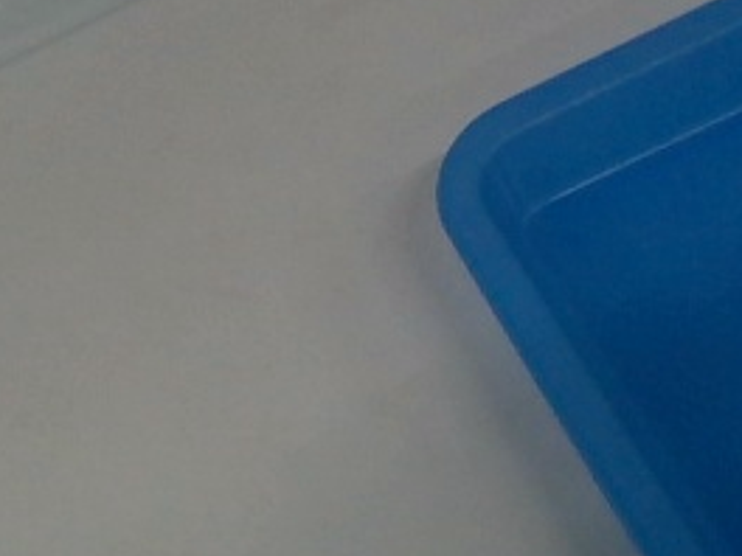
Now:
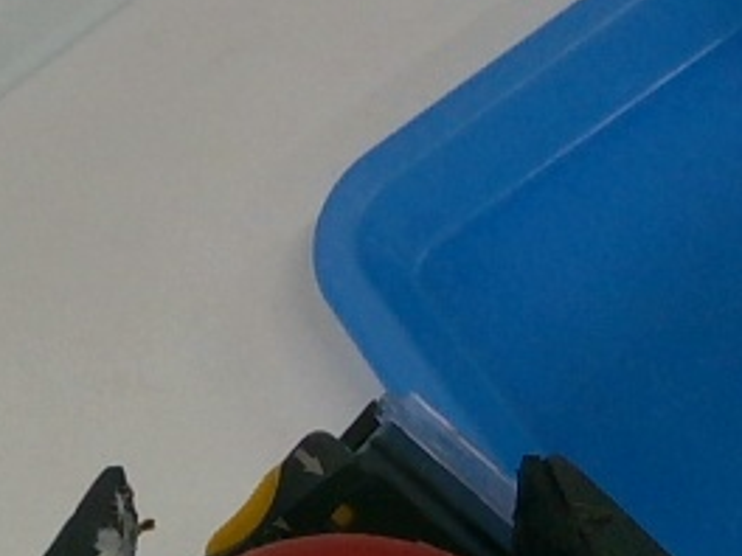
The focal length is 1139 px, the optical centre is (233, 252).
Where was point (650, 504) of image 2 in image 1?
[734, 466]
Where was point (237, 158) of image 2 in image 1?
[353, 99]
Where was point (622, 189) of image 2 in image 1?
[736, 179]
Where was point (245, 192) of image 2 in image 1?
[359, 131]
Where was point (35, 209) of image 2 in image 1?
[141, 117]
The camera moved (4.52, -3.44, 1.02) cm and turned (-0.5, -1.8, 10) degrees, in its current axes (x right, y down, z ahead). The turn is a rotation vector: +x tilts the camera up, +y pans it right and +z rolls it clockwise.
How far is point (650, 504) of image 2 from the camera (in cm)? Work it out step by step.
Same point in image 1: (734, 466)
Lens distortion: small
Without the rotation = (734, 466) rotated by (0.5, 1.8, -10) degrees = (806, 364)
Parallax in x = 806 − 650 = 156 px
Pixels from centre = 806 − 233 = 573 px
Depth = (focal length × move right − pixels from centre × move ahead) ÷ parallax = (1139 × 4.52 − 573 × 1.02) ÷ 156 = (5148.28 − 584.46) ÷ 156 = 4563.82 ÷ 156 = 29.3 cm
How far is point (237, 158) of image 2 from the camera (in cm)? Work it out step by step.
Same point in image 1: (353, 99)
Lens distortion: small
Without the rotation = (353, 99) rotated by (0.5, 1.8, -10) degrees = (360, 67)
Parallax in x = 360 − 237 = 123 px
Pixels from centre = 360 − 233 = 127 px
Depth = (focal length × move right − pixels from centre × move ahead) ÷ parallax = (1139 × 4.52 − 127 × 1.02) ÷ 123 = (5148.28 − 129.54) ÷ 123 = 5018.74 ÷ 123 = 40.8 cm
